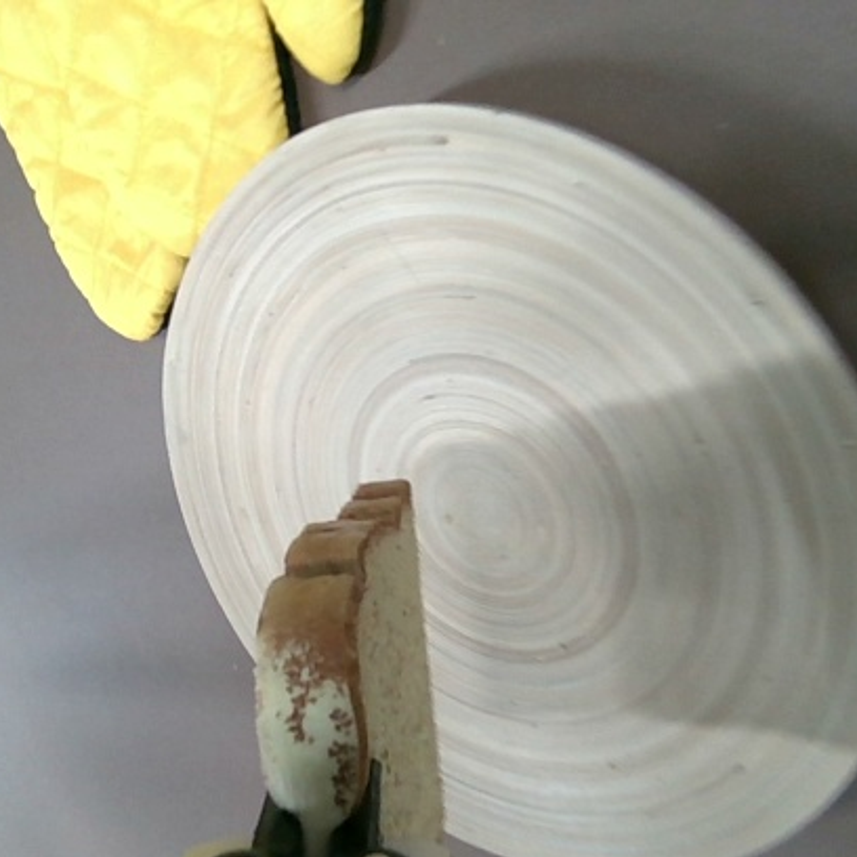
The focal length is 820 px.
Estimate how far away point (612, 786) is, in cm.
32.1
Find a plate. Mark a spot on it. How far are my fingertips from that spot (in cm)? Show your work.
Where the fingertips would meet: at (327, 803), depth ≈ 16.4 cm
Plate: at (471, 303), depth ≈ 28.2 cm
Ahead = object depth - fingertip depth = 28.2 - 16.4 = 11.8 cm
Right of the fingertips ≈ 4.2 cm
Down from the fingertips ≈ -13.0 cm
Distance = sqrt(ahead^2 + right^2 + down^2) = sqrt(11.8^2 + 4.2^2 + (-13.0)^2) = 18.1 cm
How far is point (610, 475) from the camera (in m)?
0.281
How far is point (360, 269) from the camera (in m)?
0.297
